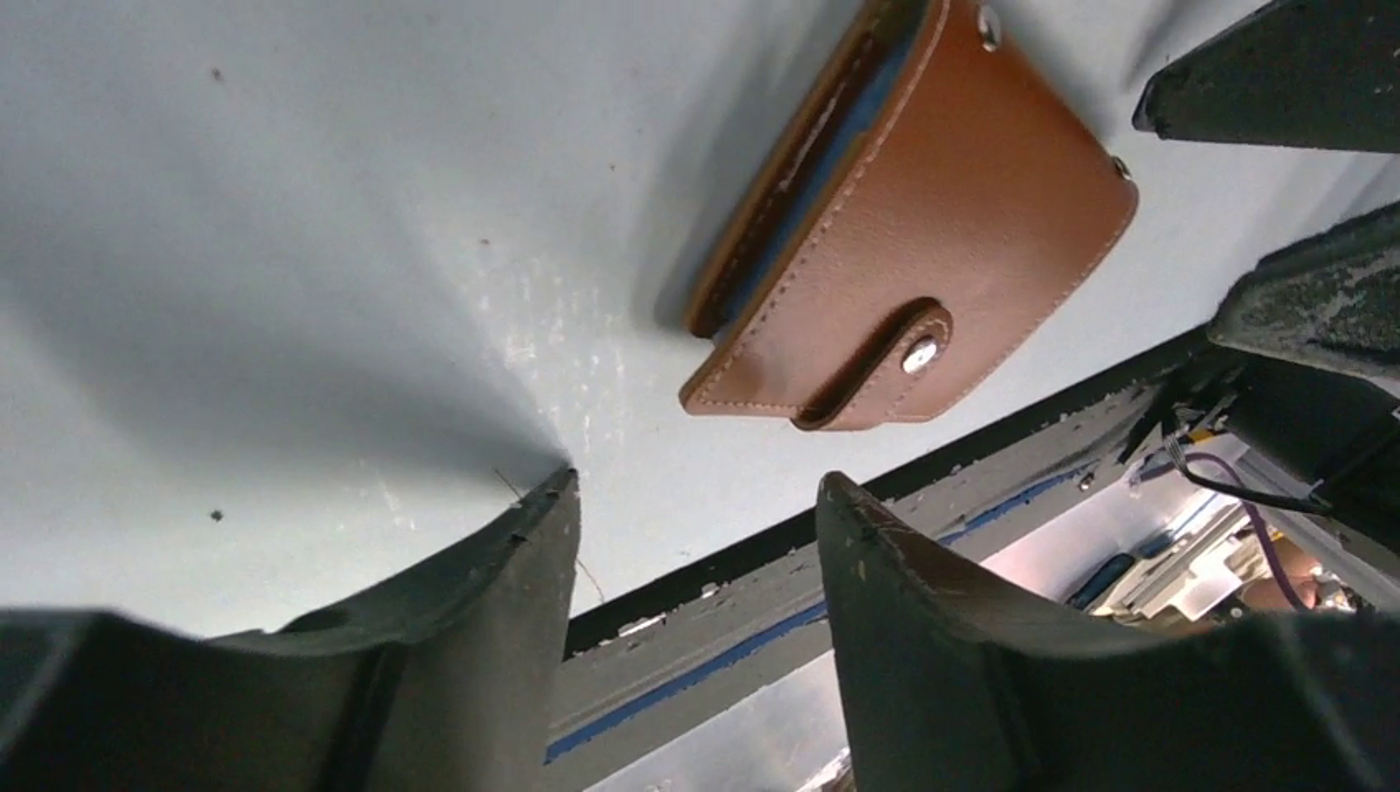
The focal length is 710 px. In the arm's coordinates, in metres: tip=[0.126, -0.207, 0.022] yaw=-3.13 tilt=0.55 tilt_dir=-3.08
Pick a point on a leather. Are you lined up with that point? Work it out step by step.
Leather: pixel (974, 210)
Spot straight below the gripper: (661, 438)
Error right in the picture ≈ 0.063 m
Error up in the picture ≈ 0.045 m
Picture right, in the arm's axes = (cos(yaw), sin(yaw)) = (cos(-3.13), sin(-3.13)) = (-1.000, -0.012)
Picture up, in the arm's axes = (-sin(yaw), cos(yaw)) = (0.012, -1.000)
Move = error right × picture right + error up × picture up = 0.063 × (-1.000, -0.012) + 0.045 × (0.012, -1.000) = (-0.062, -0.046) m
Target = tip + move = (0.126, -0.207) + (-0.062, -0.046) = (0.064, -0.253) m
Length of the move = √((-0.062)² + (-0.046)²) = 0.077 m
Lined up (within 0.02 m)? 0.077 ≥ 0.02, so no
